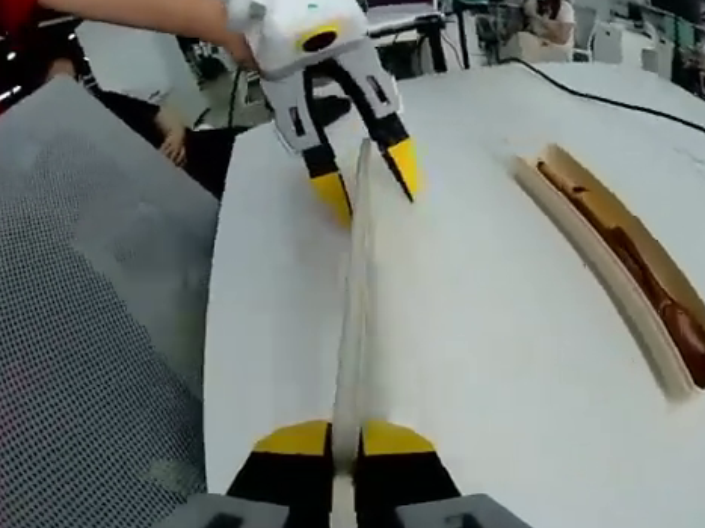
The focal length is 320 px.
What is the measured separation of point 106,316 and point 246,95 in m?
2.759

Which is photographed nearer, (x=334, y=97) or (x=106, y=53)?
(x=334, y=97)

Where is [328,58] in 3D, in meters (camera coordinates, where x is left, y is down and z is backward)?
(0.015, -0.149, -0.195)

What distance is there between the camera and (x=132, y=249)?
0.230 metres

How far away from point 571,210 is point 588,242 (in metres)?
0.027

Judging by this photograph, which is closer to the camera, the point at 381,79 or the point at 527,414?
the point at 527,414

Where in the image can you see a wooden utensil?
(630, 251)

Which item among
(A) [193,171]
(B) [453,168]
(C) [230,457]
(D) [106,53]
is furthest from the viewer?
(D) [106,53]

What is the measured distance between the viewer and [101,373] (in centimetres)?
14.9

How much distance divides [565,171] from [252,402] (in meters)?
0.300

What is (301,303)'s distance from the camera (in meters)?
0.214

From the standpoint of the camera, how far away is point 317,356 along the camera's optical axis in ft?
0.599

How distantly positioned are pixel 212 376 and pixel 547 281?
8.92 inches

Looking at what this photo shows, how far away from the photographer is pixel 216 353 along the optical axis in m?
0.202

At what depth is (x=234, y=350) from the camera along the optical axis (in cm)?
20.0

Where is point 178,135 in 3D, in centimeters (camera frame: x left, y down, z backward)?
(49.5, -38.1, -77.4)

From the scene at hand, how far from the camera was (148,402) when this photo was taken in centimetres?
17.0

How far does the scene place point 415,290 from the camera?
0.198 m
